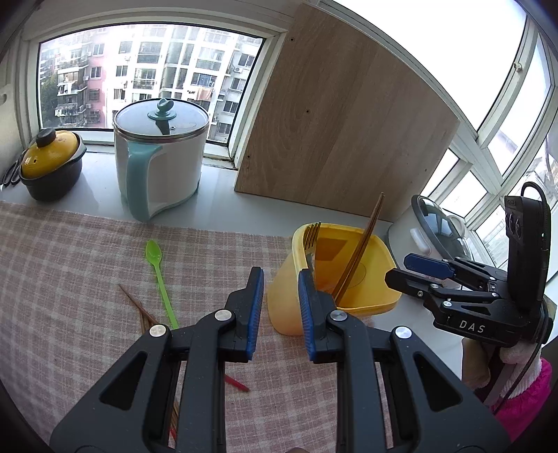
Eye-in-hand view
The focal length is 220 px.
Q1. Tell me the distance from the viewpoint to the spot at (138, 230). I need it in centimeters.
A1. Roughly 29.5 cm.

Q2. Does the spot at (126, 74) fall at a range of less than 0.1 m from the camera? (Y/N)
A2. N.

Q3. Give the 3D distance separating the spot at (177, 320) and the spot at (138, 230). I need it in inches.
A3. Roughly 6.3 in.

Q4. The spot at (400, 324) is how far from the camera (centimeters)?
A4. Roughly 36.6 cm.

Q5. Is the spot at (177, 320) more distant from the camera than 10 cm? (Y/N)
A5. Y.

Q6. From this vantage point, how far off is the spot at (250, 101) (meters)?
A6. Roughly 0.402 m.

